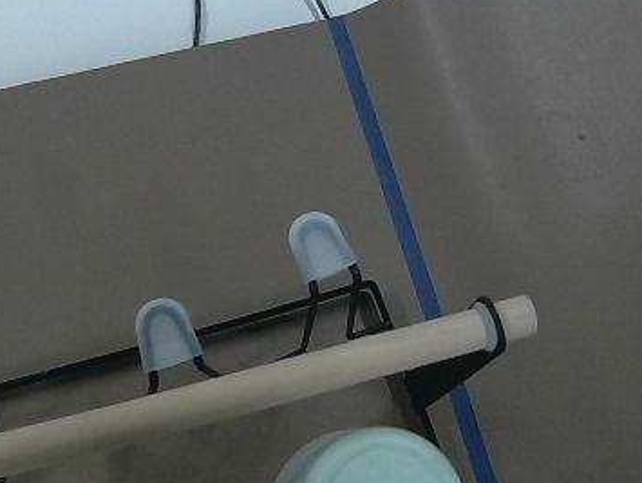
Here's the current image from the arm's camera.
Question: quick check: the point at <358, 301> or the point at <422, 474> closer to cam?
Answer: The point at <422, 474>.

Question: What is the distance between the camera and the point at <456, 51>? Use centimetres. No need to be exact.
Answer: 52 centimeters.

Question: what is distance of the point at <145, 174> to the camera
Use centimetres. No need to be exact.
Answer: 49 centimeters.

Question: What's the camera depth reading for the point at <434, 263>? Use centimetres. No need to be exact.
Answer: 48 centimeters.

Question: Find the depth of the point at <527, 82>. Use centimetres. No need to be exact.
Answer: 52 centimeters.

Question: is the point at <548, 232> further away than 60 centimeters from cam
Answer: No.

